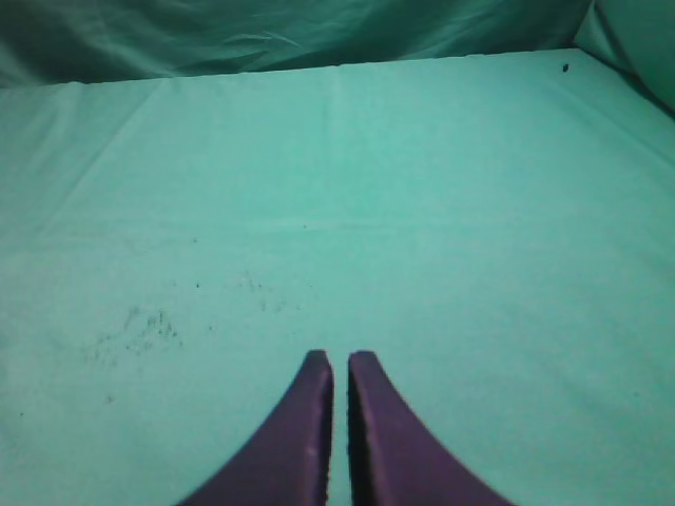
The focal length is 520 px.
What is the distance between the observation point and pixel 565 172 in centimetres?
42.8

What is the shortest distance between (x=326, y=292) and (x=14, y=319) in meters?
0.209

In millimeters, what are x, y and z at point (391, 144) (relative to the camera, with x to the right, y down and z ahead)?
(49, -85, 493)

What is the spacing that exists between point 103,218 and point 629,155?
0.445 meters

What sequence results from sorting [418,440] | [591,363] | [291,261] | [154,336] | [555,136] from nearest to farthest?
[418,440] → [591,363] → [154,336] → [291,261] → [555,136]

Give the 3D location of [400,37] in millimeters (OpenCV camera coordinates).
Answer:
(79, -260, 685)

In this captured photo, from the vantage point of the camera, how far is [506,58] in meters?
0.638

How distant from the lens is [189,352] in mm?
312

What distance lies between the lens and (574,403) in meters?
0.262

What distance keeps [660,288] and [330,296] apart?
7.96 inches

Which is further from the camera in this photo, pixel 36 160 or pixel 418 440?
pixel 36 160

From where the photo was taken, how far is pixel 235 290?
35.2 centimetres

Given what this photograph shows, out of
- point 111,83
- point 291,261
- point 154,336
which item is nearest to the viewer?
point 154,336

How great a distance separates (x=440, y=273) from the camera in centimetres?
34.6

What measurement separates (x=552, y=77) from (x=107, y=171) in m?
0.481

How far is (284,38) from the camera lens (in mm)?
703

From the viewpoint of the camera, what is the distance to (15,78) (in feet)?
2.427

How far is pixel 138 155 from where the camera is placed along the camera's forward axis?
0.525 m

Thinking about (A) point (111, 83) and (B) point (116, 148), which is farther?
(A) point (111, 83)

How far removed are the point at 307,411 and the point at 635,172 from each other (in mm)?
418

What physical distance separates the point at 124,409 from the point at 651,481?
0.260m

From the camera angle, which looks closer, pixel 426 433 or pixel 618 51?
pixel 426 433

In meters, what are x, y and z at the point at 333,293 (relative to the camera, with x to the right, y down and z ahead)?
(-0.004, 0.039, 0.340)
